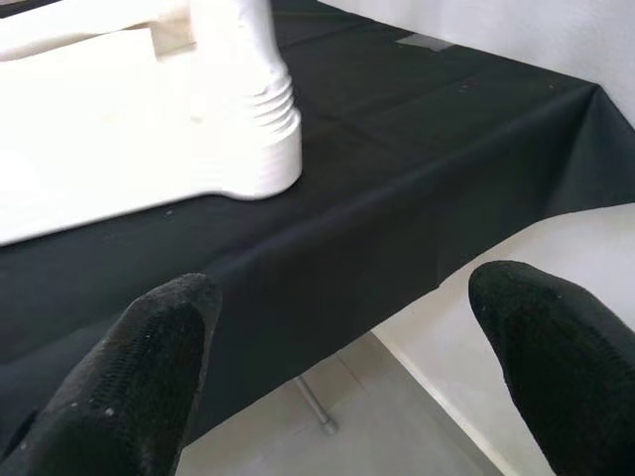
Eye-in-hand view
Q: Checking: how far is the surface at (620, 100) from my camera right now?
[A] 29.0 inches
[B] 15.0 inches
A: B
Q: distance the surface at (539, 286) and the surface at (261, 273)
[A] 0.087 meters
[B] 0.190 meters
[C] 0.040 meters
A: B
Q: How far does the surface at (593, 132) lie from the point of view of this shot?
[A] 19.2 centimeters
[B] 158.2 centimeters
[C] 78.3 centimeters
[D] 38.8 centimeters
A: D
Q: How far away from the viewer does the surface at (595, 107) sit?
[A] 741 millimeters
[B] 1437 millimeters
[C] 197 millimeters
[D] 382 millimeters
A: D
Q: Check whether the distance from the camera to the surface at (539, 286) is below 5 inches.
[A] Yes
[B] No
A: A
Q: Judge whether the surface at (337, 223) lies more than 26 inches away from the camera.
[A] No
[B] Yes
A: A
